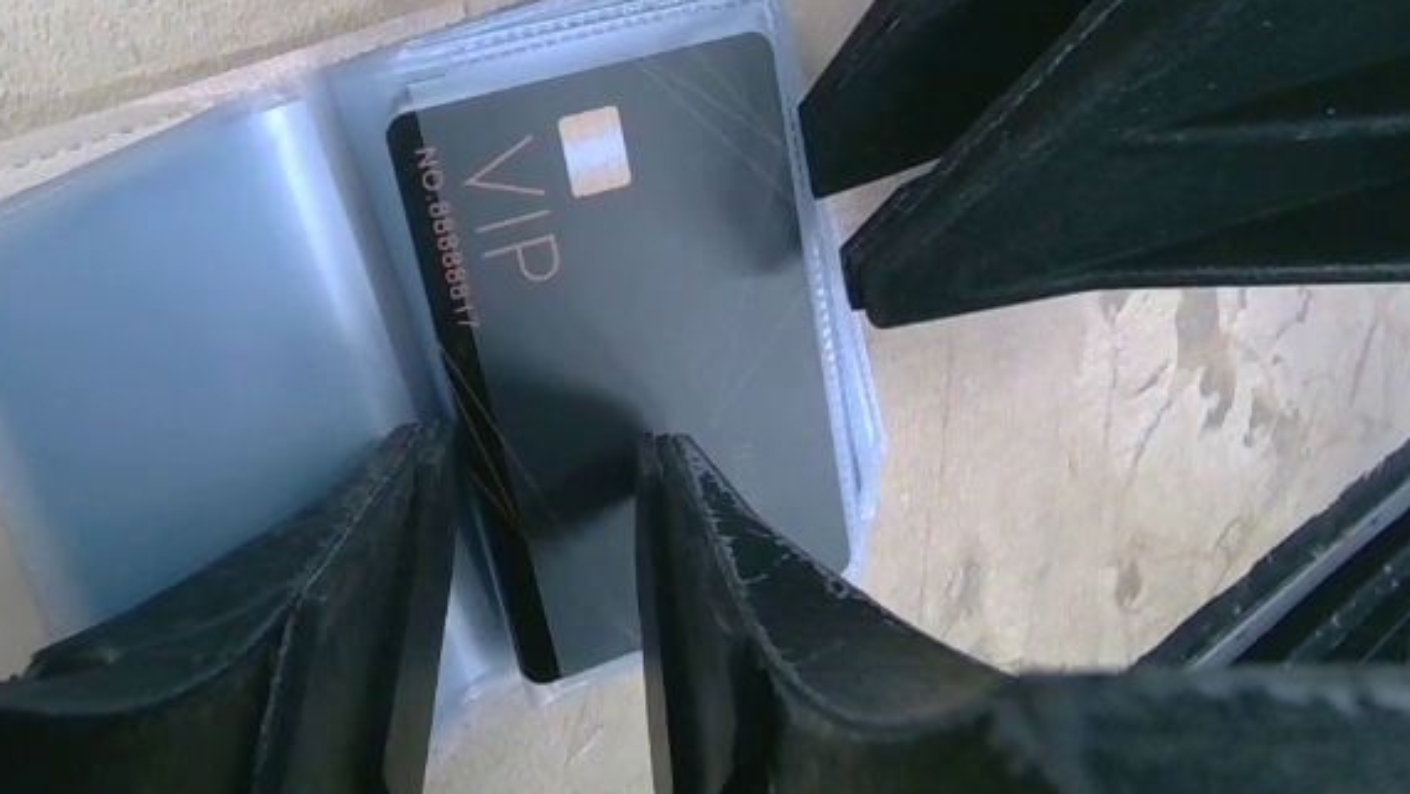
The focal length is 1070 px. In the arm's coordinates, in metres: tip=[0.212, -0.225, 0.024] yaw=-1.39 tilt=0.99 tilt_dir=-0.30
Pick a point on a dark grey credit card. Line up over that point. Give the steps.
Dark grey credit card: at (594, 181)
Going straight down, the gripper lands at: (539, 449)
Gap right in the picture ≈ 0.004 m
Gap up in the picture ≈ 0.037 m
Picture right, in the arm's axes = (cos(yaw), sin(yaw)) = (cos(-1.39), sin(-1.39)) = (0.180, -0.984)
Picture up, in the arm's axes = (-sin(yaw), cos(yaw)) = (0.984, 0.180)
Move = gap right · picture right + gap up · picture up = 0.004 · (0.180, -0.984) + 0.037 · (0.984, 0.180) = (0.037, 0.003) m
Goal = tip + move = (0.212, -0.225) + (0.037, 0.003) = (0.249, -0.222) m
Distance to move = √(0.037² + 0.003²) = 0.037 m
Already lined up (within 0.02 m)? 0.037 ≥ 0.02, so no
